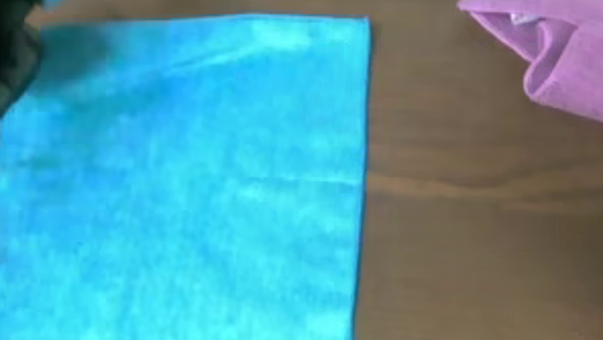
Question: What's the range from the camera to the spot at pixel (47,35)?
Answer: 58.8 centimetres

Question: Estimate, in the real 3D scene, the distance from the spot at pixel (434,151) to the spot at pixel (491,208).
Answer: 6.0 centimetres

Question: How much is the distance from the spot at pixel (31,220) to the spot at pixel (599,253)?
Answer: 41.6 centimetres

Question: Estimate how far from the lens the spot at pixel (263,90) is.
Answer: 54.7 centimetres

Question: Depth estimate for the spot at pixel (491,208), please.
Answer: 49.2 centimetres

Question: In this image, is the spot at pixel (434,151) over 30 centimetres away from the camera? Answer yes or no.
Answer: yes

